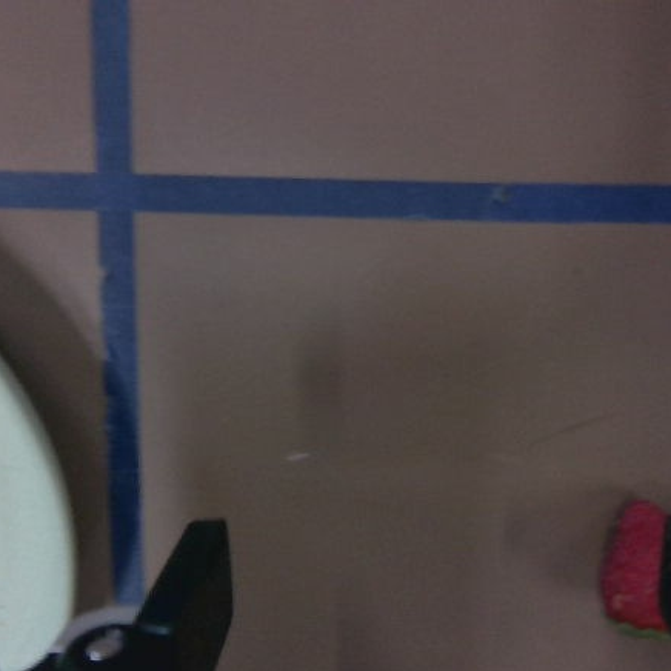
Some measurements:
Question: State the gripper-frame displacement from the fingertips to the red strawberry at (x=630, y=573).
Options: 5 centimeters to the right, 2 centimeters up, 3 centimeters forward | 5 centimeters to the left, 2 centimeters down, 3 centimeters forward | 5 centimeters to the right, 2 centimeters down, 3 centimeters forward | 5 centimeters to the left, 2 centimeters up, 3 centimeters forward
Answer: 5 centimeters to the right, 2 centimeters down, 3 centimeters forward

